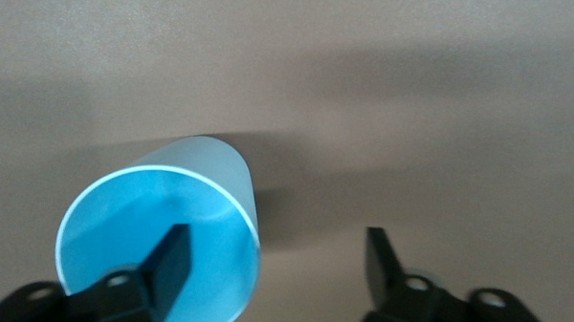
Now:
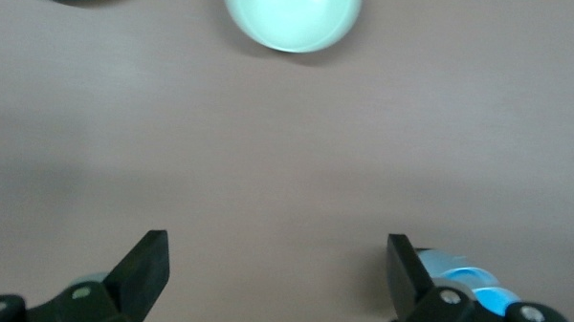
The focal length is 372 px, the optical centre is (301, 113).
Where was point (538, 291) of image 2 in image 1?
out of view
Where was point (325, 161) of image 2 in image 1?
[565, 24]
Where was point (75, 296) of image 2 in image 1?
on the gripper
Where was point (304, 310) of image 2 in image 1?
[550, 297]
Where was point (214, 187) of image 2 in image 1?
[356, 126]
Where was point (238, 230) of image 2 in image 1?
[415, 194]
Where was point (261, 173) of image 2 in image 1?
[441, 78]
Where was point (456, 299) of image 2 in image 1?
on the gripper
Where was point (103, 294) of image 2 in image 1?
on the gripper
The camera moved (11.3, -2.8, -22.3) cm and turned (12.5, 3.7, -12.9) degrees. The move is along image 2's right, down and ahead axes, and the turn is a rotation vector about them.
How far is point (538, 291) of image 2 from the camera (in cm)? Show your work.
Match in image 1: out of view, so can't triangulate
Depth ≈ 47.4 cm
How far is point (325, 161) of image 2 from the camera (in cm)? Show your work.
Match in image 1: (565, 24)
Lens distortion: small
Corrected for the turn = (565, 24) rotated by (-12.5, -3.7, 12.9) degrees = (532, 163)
Disparity in x = 532 − 325 = 207 px
Pixels from centre = 532 − 301 = 231 px
Depth = (focal length × move right − pixels from centre × move ahead) ÷ disparity = (372 × 11.3 − 231 × (-22.3)) ÷ 207 = (4203.6 − (-5151.3)) ÷ 207 = 9354.9 ÷ 207 = 45.2 cm
